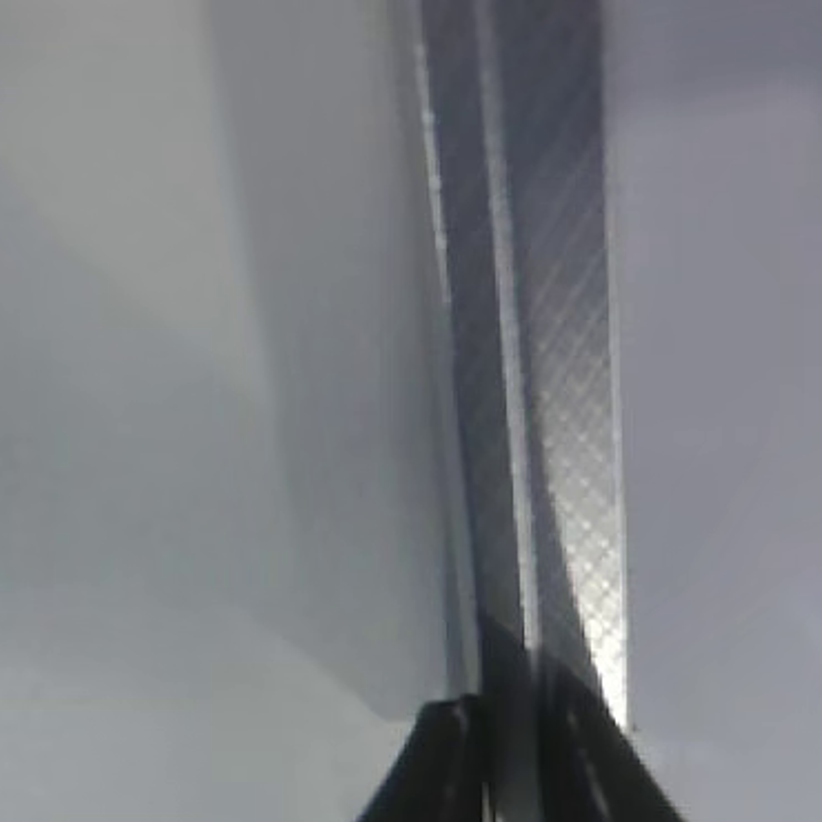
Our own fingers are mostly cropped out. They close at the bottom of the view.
[request] Is the grey frame strip near (554, 401) inside 6 centimeters of the manipulator's finger tips?
[reply] yes
